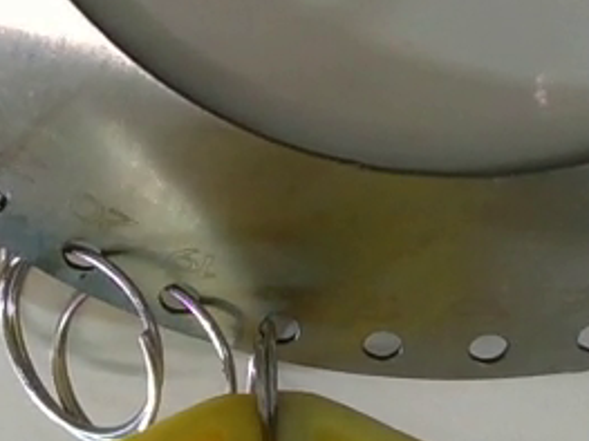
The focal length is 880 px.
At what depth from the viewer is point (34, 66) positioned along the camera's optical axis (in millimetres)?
80

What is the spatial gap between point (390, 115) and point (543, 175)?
0.016 meters

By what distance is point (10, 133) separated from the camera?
8.5 cm

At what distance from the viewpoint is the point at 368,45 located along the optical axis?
0.269 ft

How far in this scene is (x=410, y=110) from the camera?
0.086 metres

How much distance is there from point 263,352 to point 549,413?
0.126ft

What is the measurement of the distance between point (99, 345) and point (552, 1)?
0.209ft

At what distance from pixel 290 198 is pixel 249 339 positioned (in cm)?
1.9

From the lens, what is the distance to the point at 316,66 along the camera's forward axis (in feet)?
0.273

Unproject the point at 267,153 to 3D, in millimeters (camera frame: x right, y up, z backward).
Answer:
(-3, 7, -85)

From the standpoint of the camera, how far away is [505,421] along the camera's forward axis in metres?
0.112

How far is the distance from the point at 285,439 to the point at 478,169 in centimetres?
3.2

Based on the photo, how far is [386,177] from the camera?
0.284ft

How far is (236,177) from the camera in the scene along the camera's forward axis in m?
0.086

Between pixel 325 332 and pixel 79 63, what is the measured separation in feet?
0.129

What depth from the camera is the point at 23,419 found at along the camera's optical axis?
11.4 cm

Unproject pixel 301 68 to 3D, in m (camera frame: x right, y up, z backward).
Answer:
(0.001, 0.015, -0.083)

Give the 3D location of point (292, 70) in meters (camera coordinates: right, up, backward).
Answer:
(0.000, 0.014, -0.083)

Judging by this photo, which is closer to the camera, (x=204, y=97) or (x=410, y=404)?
(x=204, y=97)
